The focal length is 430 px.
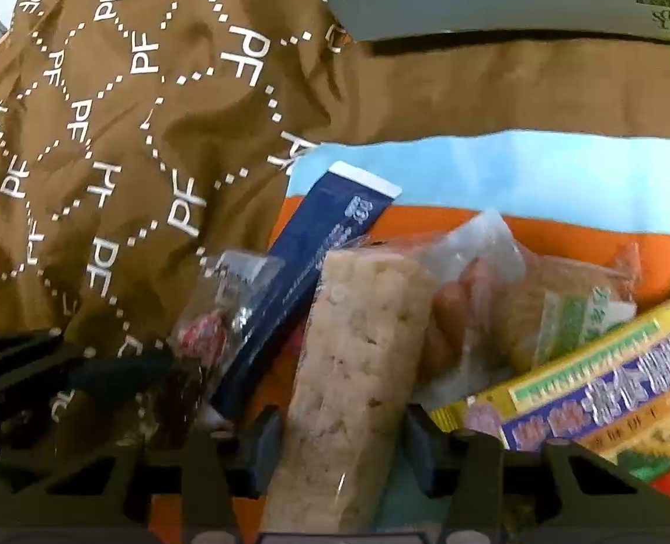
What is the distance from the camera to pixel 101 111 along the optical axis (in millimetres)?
268

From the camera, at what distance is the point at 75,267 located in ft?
0.864

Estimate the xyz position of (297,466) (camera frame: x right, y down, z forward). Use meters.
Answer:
(-0.012, 0.059, 0.122)

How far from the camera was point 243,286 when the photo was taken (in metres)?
0.205

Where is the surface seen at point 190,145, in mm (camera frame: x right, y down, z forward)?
(-81, -72, 228)

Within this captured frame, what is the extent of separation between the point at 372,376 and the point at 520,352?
0.052 m

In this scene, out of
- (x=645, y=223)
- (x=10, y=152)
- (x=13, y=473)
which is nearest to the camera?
(x=13, y=473)

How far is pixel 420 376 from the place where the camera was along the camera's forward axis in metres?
0.169

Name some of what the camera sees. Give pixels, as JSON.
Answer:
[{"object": "clear-wrapped puffed rice bar", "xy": [350, 374]}]

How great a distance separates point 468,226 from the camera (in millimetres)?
170

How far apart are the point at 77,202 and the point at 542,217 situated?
0.933 ft

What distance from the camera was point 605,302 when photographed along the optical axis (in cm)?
12.5

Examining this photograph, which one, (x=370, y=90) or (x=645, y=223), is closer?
(x=645, y=223)

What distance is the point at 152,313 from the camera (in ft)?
0.727

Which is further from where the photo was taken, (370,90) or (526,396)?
(370,90)

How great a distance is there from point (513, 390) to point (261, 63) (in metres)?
0.209

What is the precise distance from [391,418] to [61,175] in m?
0.283

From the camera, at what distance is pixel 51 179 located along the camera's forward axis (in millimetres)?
266
